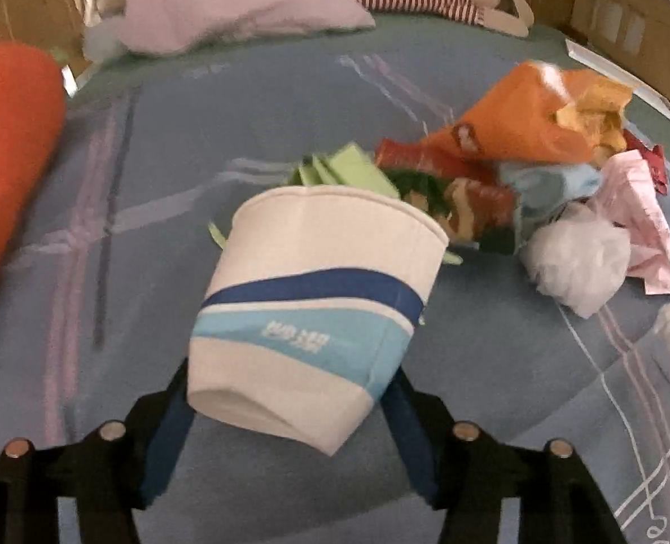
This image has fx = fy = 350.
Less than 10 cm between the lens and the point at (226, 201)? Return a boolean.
False
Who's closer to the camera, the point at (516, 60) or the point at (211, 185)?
The point at (211, 185).
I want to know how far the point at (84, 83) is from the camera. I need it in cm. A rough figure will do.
~45 cm.
